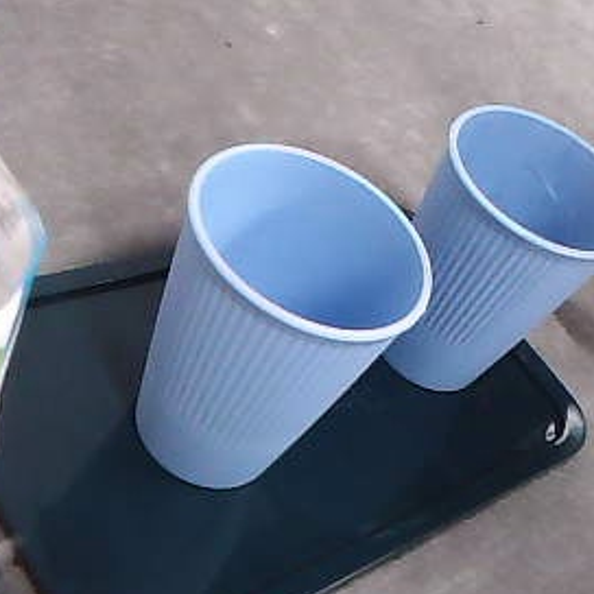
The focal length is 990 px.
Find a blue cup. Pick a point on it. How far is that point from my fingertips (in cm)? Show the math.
Where the fingertips would meet: at (342, 585), depth ~ 12.3 cm
Blue cup: at (302, 269), depth ~ 36.6 cm
Forward = object depth - fingertip depth = 36.6 - 12.3 = 24.3 cm
Right of the fingertips ~ -1.3 cm
Down from the fingertips ~ -5.8 cm
Straight-line distance = sqrt(forward**2 + right**2 + down**2) = sqrt(24.3**2 + (-1.3)**2 + (-5.8)**2) = 25.0 cm
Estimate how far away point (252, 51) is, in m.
0.574
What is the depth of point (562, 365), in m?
0.509
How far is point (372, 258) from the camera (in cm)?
35.0
